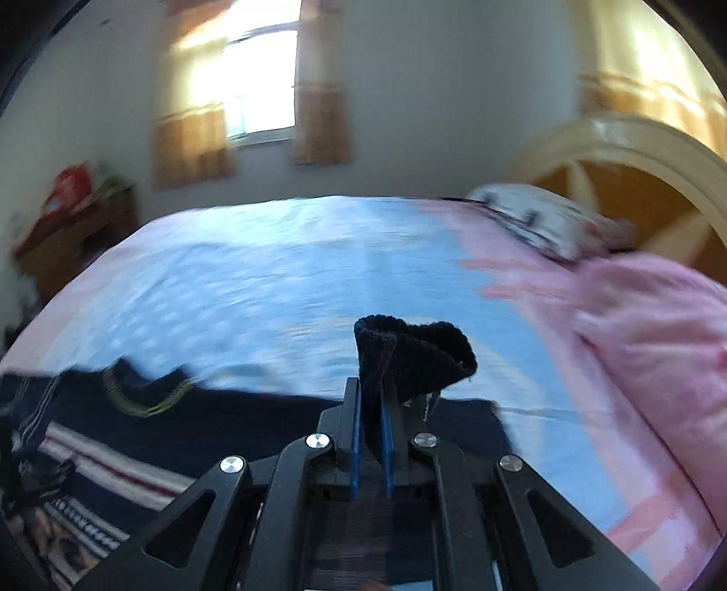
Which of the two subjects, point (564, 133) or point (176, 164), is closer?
point (564, 133)

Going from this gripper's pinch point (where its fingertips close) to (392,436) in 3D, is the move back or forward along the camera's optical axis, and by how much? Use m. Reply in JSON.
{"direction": "back", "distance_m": 0.049}

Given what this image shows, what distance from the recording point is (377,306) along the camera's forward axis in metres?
0.462

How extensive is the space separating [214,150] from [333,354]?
201.7 cm

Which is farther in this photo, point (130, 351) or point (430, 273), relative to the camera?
point (430, 273)

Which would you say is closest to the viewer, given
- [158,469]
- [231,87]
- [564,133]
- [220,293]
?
[158,469]

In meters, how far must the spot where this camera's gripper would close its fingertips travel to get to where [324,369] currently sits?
0.227

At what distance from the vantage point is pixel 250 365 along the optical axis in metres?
0.345

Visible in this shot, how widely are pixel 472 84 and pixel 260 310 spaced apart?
7.060 ft

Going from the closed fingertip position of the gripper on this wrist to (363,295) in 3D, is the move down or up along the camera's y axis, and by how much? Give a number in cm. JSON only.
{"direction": "up", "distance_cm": 6.3}

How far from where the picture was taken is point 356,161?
1.759 m

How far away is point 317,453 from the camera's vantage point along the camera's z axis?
7.1 cm

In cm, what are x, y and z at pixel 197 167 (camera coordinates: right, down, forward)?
(-125.7, -106.5, 162.8)

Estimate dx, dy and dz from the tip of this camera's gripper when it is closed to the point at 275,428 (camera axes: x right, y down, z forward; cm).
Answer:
(-9.3, 8.3, 12.9)

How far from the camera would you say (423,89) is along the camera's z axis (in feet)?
4.872

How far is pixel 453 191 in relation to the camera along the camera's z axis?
74.21 inches

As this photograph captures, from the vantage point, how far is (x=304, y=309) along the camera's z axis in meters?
0.453

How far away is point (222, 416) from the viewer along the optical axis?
0.261 metres

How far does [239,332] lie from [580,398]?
1.652 ft

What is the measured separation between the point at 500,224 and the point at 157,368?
39.27 inches

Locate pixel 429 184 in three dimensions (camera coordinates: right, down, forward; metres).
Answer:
(0.457, -0.908, 1.860)

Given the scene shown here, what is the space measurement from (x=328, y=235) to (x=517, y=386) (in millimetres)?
592

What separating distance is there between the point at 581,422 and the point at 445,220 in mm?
731

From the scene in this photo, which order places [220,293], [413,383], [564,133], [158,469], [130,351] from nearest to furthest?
[413,383] < [158,469] < [130,351] < [220,293] < [564,133]

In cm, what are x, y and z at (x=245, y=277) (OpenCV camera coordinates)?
(-25.0, -6.8, 54.4)

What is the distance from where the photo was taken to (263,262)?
60.0 centimetres

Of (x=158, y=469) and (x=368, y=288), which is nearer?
(x=158, y=469)
